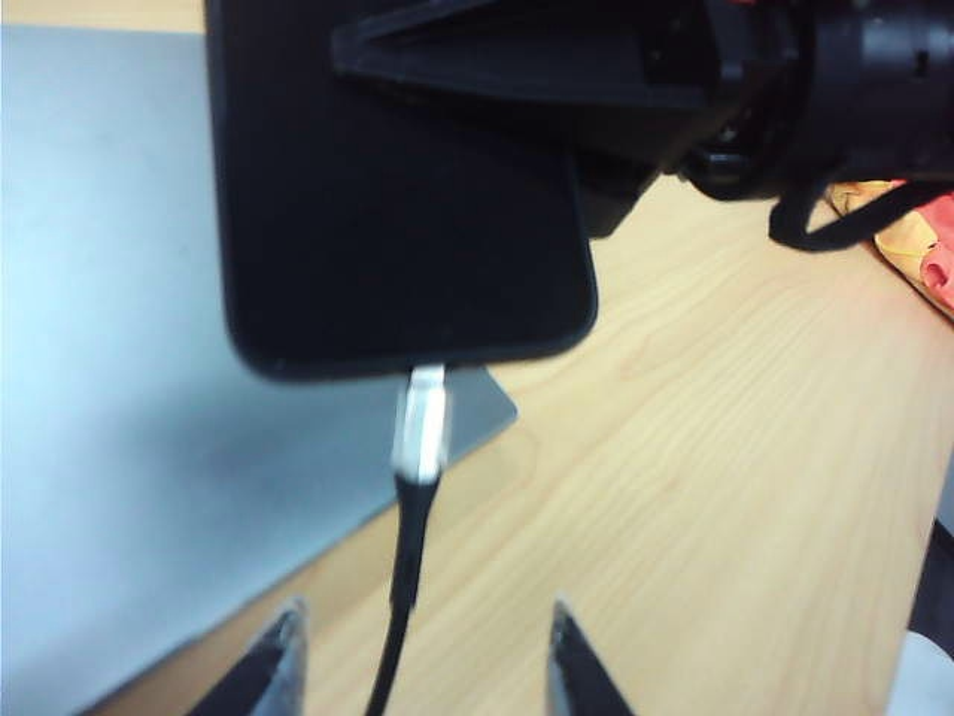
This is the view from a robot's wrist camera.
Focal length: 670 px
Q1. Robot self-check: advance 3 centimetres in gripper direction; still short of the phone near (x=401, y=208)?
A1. yes

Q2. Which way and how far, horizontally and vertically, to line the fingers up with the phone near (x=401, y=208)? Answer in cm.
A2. left by 1.0 centimetres, up by 3.7 centimetres

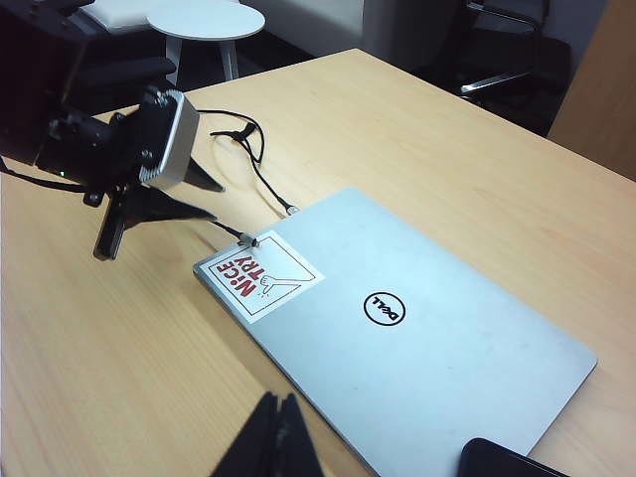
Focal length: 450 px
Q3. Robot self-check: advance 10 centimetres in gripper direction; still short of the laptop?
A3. yes

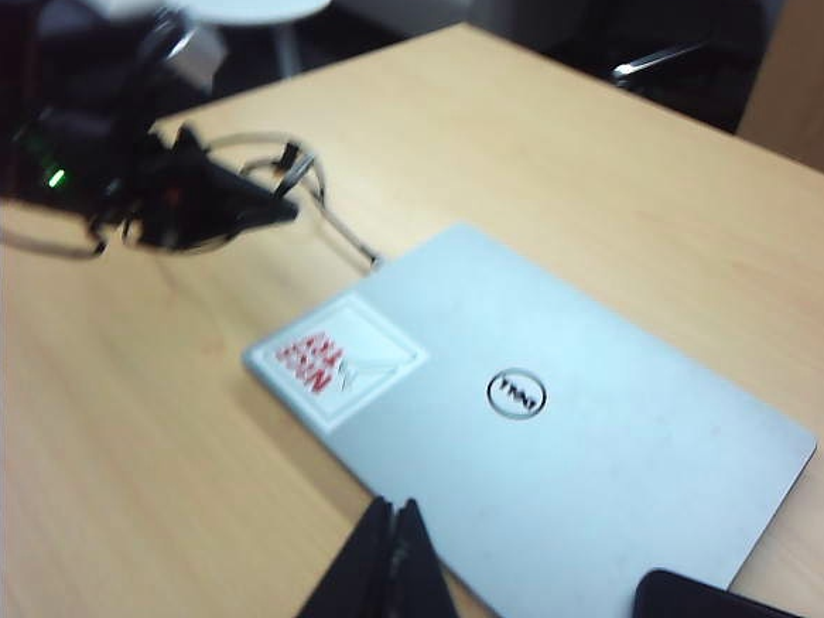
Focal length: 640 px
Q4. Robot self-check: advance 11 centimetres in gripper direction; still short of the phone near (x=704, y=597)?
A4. yes

